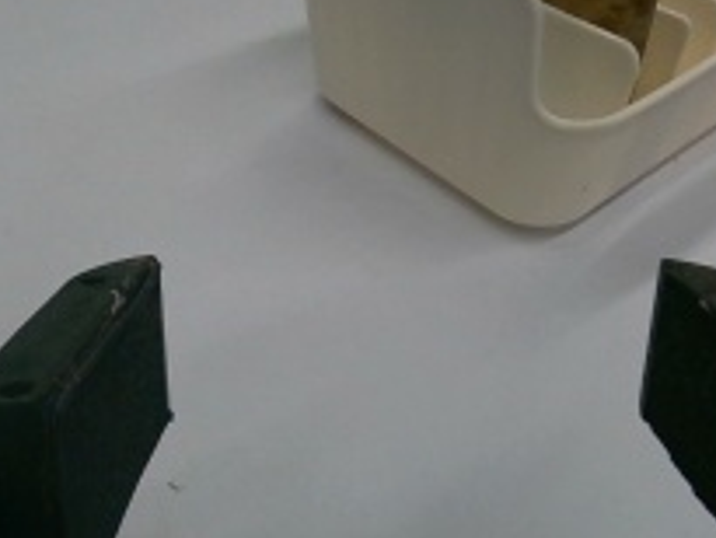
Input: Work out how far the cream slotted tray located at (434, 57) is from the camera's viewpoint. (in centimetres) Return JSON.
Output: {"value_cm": 23.8}
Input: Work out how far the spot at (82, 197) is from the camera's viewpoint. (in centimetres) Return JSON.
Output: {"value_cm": 26.6}
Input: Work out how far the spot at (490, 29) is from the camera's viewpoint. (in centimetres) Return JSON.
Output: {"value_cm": 21.3}
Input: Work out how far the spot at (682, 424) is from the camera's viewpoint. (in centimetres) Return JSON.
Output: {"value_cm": 9.4}
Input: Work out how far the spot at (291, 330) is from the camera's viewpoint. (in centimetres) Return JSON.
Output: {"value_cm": 22.6}
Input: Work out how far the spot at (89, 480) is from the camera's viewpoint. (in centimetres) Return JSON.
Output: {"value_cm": 7.2}
